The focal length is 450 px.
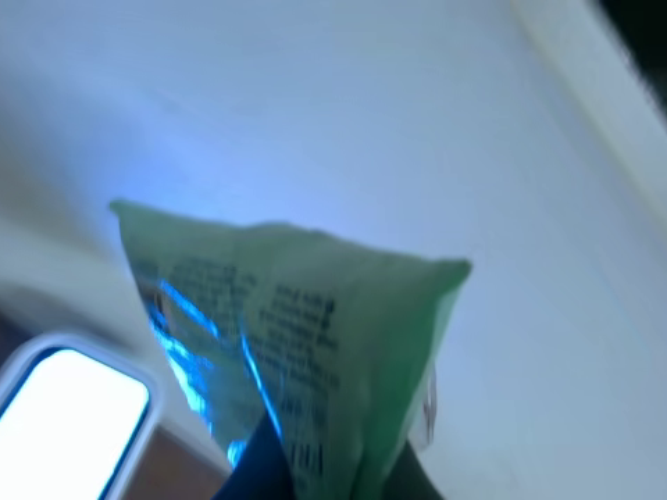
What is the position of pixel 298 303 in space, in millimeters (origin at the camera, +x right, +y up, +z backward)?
(-6, -9, -76)

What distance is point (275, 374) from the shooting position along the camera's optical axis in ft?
0.251

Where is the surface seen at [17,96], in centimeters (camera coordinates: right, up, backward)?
(-18.1, 8.8, -25.3)

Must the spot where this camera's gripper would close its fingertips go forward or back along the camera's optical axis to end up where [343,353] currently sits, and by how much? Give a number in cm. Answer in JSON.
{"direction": "back", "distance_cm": 2.5}

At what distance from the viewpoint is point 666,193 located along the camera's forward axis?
226 mm

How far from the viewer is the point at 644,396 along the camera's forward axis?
295mm

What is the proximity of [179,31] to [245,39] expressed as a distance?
3.4cm

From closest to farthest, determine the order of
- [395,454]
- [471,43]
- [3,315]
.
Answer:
[395,454] → [471,43] → [3,315]

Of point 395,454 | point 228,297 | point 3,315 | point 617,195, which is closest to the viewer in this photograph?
point 395,454

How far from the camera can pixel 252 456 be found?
0.066 meters

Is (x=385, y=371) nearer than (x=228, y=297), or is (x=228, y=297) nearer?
(x=385, y=371)

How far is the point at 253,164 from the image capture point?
9.94 inches

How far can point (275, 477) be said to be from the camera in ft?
0.199

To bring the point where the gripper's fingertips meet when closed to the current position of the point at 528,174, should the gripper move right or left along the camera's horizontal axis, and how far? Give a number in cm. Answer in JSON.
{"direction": "right", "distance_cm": 10.1}

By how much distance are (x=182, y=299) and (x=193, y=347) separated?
0.041 ft

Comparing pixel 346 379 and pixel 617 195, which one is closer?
pixel 346 379

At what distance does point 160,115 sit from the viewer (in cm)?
24.6

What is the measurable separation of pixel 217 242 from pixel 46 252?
0.278 meters

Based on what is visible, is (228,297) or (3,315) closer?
(228,297)

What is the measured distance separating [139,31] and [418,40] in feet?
0.453

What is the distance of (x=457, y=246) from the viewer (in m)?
0.258

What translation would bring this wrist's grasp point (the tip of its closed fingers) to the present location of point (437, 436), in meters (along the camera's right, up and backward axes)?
(0.082, -0.110, -0.255)

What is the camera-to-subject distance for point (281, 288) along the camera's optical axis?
0.080 meters

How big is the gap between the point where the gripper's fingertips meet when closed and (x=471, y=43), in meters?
0.179

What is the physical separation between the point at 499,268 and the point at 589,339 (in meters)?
0.078

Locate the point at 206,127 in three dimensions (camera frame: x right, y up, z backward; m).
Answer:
(-0.069, 0.067, -0.245)

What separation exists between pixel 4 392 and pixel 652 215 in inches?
14.02
